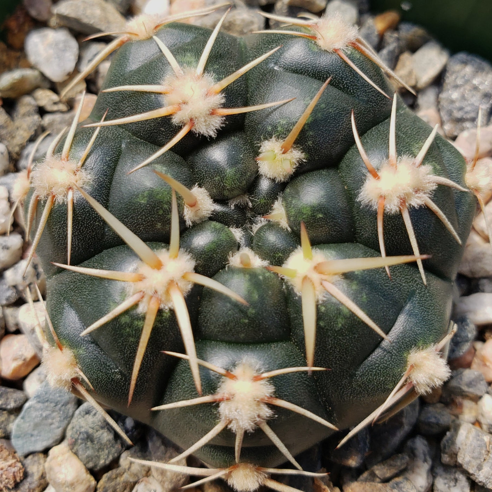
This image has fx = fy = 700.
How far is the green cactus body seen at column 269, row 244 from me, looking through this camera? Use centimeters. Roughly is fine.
Approximately 8 cm
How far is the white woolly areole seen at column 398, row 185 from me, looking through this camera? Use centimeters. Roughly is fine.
Approximately 7 cm
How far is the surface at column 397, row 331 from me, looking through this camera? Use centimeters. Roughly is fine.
Approximately 7 cm
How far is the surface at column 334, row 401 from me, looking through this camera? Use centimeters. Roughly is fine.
Approximately 7 cm
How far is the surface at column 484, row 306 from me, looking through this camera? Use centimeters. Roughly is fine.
Approximately 10 cm
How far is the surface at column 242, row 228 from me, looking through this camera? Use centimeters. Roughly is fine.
Approximately 8 cm
